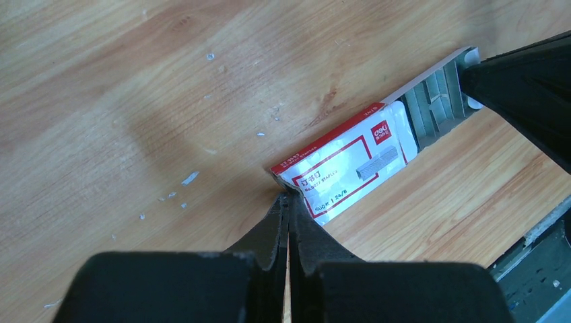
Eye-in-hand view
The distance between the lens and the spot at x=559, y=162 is 5.3 in.
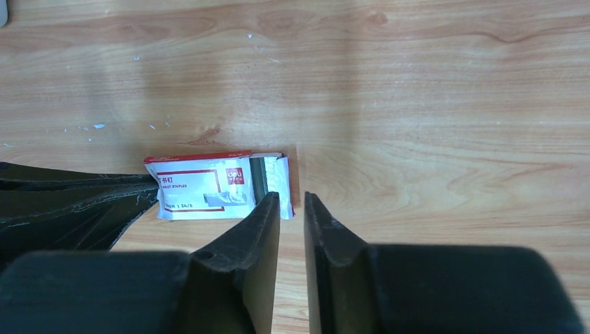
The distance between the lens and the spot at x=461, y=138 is 6.0 in.
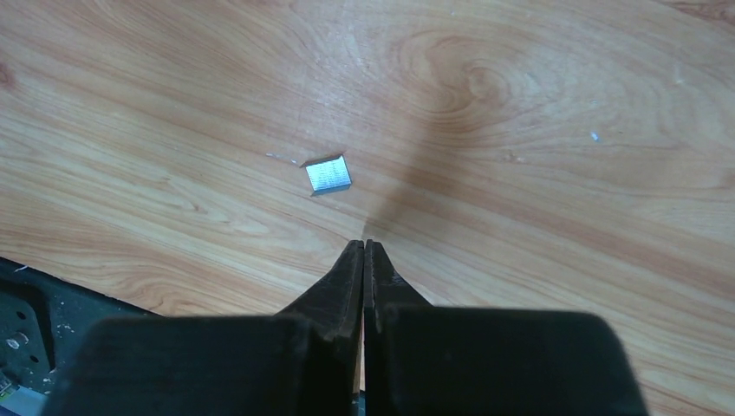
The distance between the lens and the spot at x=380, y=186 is 5.7 in.
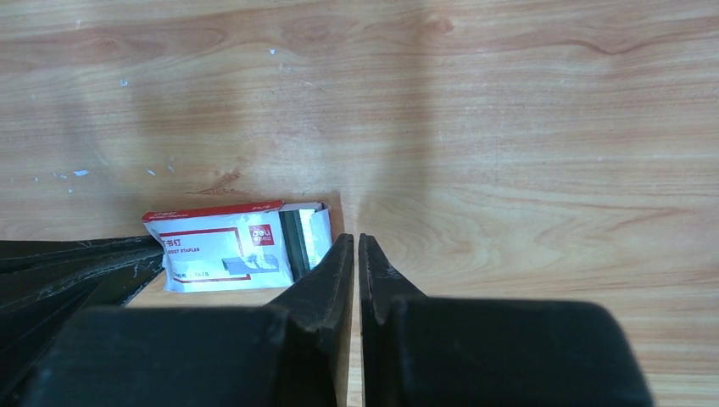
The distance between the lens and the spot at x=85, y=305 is 5.6 in.
